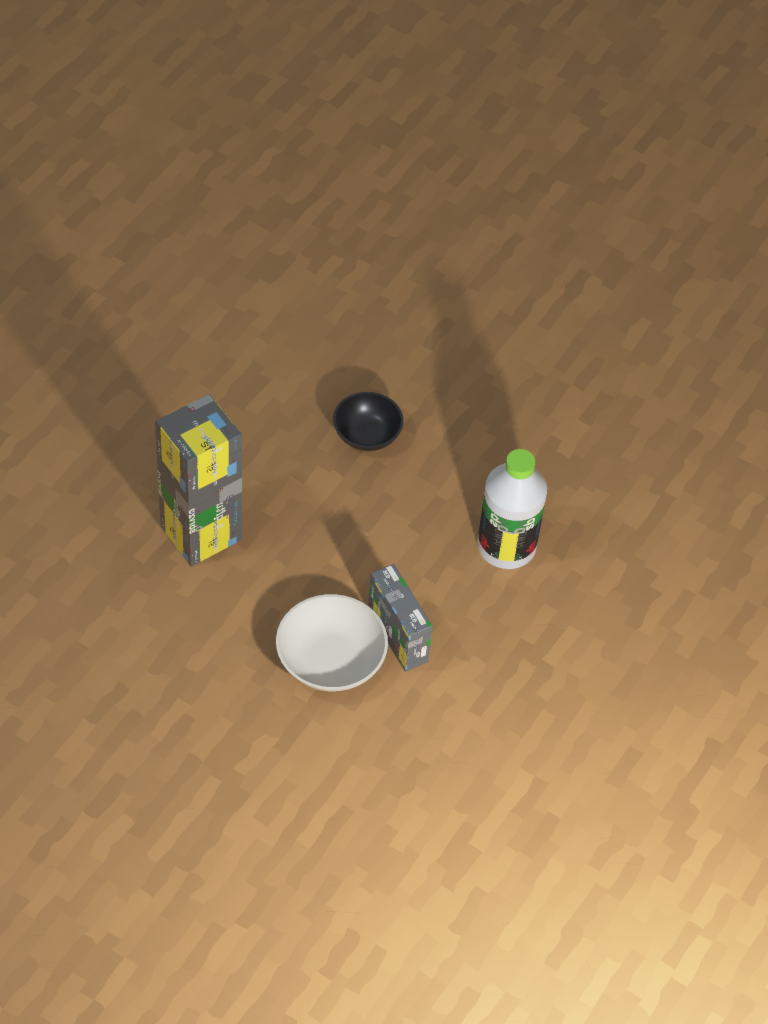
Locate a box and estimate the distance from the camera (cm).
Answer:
(199, 479), 235.3 cm

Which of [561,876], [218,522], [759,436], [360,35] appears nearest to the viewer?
[561,876]

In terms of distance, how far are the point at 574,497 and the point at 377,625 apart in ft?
0.966

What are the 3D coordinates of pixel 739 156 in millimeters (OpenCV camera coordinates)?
(447, -447, 2868)

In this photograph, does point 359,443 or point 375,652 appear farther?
point 359,443

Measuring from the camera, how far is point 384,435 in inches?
101.69

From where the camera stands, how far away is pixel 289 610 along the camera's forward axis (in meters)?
2.447

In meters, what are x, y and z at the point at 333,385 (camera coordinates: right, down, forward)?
(-0.058, -0.146, 2.626)

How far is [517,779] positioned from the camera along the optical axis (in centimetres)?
234.3

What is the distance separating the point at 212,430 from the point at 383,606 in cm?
26.0

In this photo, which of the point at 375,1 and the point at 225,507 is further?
the point at 375,1

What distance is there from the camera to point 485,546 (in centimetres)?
247.9

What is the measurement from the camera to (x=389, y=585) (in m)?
2.384

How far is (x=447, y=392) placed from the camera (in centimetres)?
262.8

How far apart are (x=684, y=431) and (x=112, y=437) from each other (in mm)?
652

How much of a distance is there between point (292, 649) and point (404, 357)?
16.76 inches

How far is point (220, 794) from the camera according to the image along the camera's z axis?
2.316 metres

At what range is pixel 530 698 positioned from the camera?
239.9 centimetres
